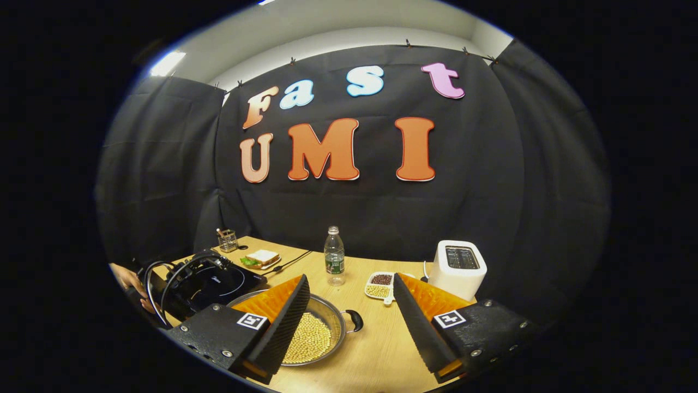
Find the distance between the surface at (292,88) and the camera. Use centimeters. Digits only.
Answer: 74.9
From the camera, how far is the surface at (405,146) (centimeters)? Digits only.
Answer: 62.7
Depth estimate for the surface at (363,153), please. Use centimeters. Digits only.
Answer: 68.1
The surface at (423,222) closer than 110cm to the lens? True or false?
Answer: true
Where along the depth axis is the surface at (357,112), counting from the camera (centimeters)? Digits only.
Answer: 65.4
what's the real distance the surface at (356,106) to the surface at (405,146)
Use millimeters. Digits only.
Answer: 293
